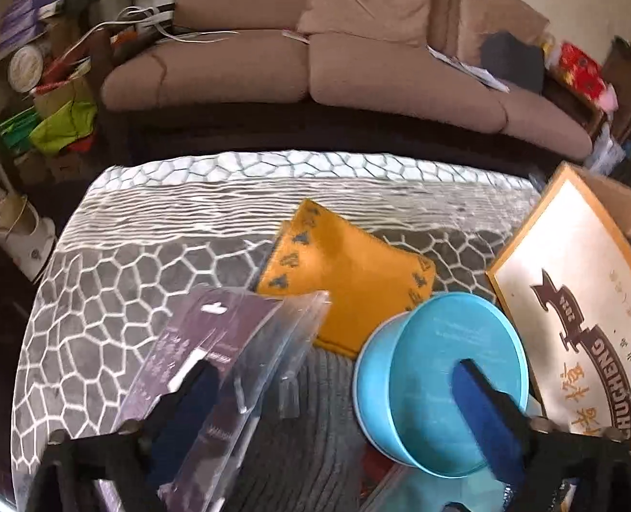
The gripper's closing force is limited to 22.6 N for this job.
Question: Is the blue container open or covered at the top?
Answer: Open at the top

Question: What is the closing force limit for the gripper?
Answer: The gripper's closing force limit is 22.6 N.

Question: Which one is more distant from the lens: the brown sofa near (337, 64) or the grey knit garment near (298, 459)?
Answer: Of the brown sofa near (337, 64) and the grey knit garment near (298, 459), the more distant from the viewpoint is the brown sofa.

Question: How far off is the point at (414, 109) from whoever took this picture, in centimeters? A rough figure will do.
Answer: The point at (414, 109) has a depth from the camera of 75 cm.

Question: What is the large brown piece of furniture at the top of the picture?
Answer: A sofa

Question: Give the depth of the orange cloth near (347, 271) relative to the camera. Measure in centimeters. A rough figure will do.
Answer: Measured from the camera, the orange cloth near (347, 271) is 23 cm away.

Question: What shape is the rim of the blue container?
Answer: The rim of the blue container is round.

Question: Does the point at (285, 39) lie farther from the camera than the grey honeycomb cloth near (111, 305)? Answer yes or no.
Answer: Yes

